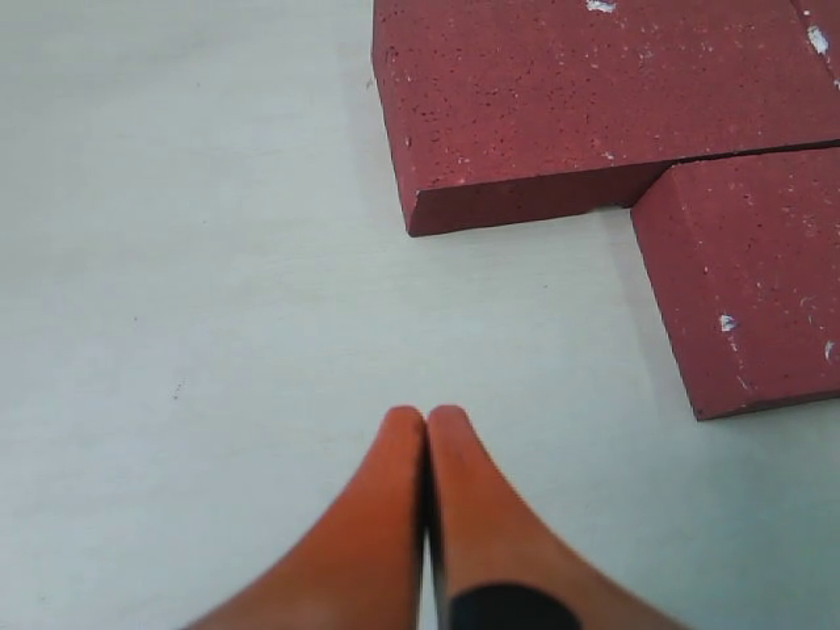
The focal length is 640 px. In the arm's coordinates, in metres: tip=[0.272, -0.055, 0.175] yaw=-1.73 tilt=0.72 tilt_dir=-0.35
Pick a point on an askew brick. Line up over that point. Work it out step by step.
Askew brick: at (739, 232)
Going straight down, the gripper lands at: (353, 494)
Gap right in the picture ≈ 0.173 m
Gap up in the picture ≈ 0.118 m
Picture right, in the arm's axes = (cos(yaw), sin(yaw)) = (cos(-1.73), sin(-1.73)) = (-0.159, -0.987)
Picture up, in the arm's axes = (-sin(yaw), cos(yaw)) = (0.987, -0.159)
Move = gap right × picture right + gap up × picture up = 0.173 × (-0.159, -0.987) + 0.118 × (0.987, -0.159) = (0.089, -0.190) m
Target = tip + move = (0.272, -0.055) + (0.089, -0.190) = (0.361, -0.245) m
Distance to move = √(0.089² + (-0.190)²) = 0.210 m
Lined up before the move (within 0.02 m)? 0.210 ≥ 0.02, so no
